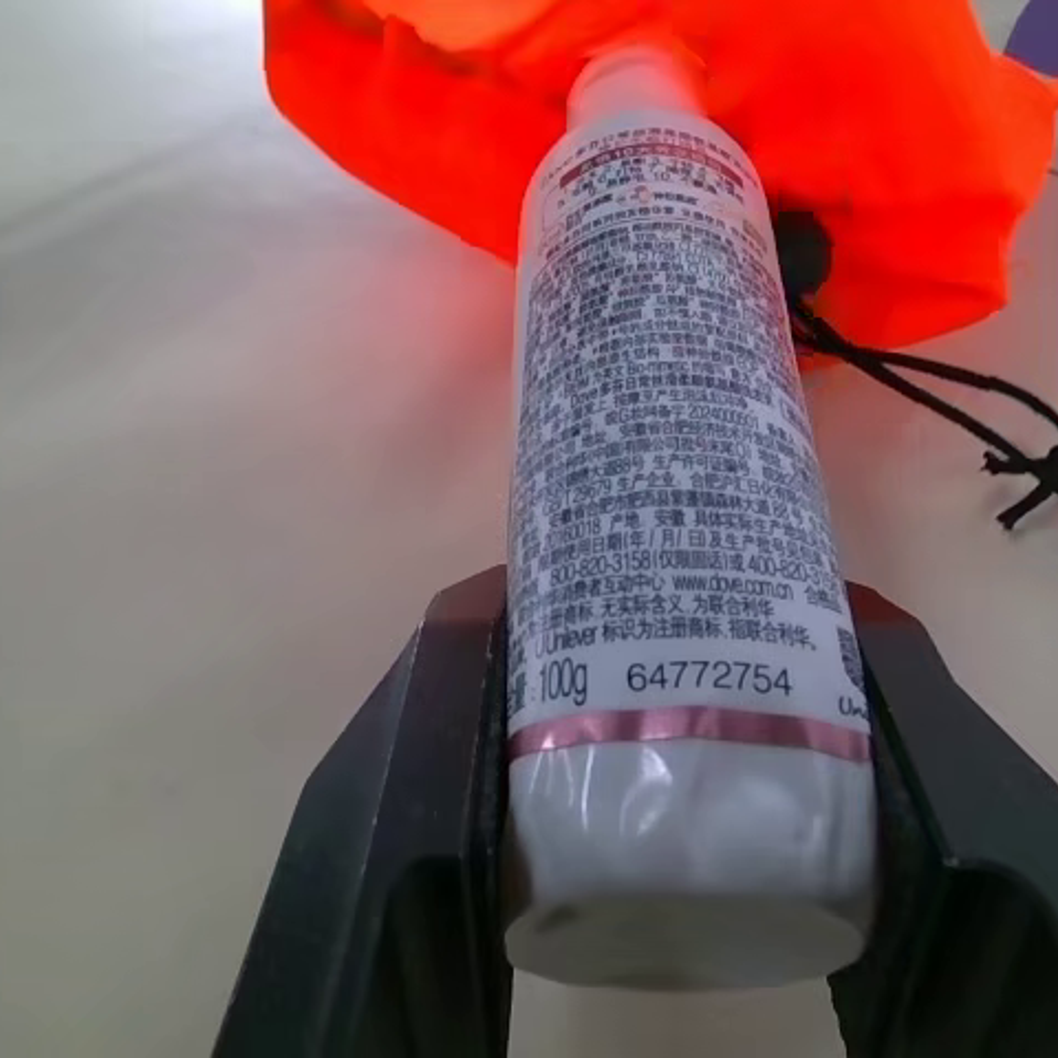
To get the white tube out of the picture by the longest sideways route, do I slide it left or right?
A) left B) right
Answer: A)
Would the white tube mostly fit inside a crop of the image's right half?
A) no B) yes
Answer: B)
